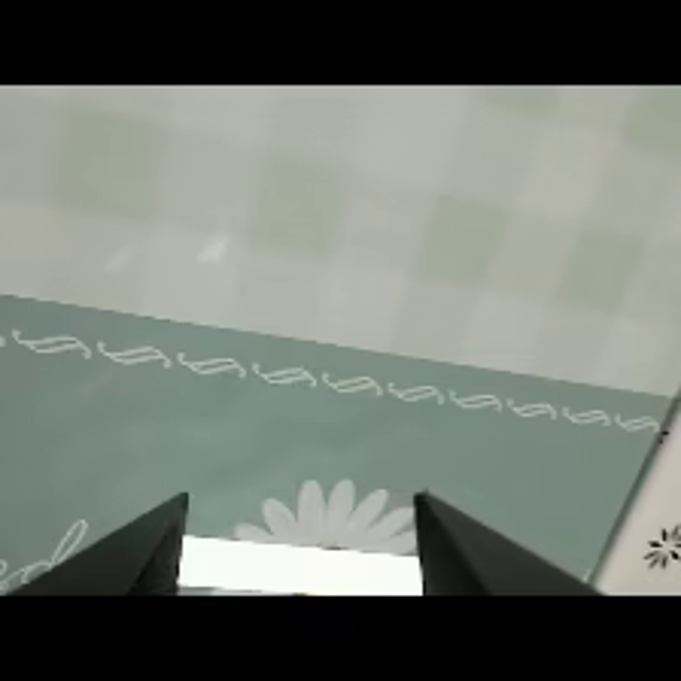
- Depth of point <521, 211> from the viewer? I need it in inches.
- 13.0 inches from the camera.
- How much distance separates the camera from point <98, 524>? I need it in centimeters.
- It's roughly 34.8 centimeters from the lens.
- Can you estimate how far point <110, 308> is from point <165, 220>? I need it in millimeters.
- I'd say 46 millimeters.
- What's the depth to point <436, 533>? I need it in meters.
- Around 0.175 meters.
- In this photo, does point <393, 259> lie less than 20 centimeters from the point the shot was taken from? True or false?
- False.
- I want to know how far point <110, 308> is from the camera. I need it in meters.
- Its depth is about 0.304 meters.
